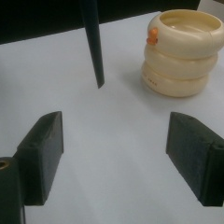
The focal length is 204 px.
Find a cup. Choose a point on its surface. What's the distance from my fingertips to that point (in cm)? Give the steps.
Where the fingertips would meet: pixel (112, 124), depth: about 11.2 cm
Cup: pixel (181, 46), depth: about 24.9 cm
Ahead = object depth - fingertip depth = 24.9 - 11.2 = 13.7 cm
Right of the fingertips: about 9.5 cm
Down from the fingertips: about -8.8 cm
Distance = sqrt(ahead^2 + right^2 + down^2) = sqrt(13.7^2 + 9.5^2 + (-8.8)^2) = 18.9 cm
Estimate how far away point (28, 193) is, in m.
0.072
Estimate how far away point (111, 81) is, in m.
0.339
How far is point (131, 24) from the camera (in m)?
0.499
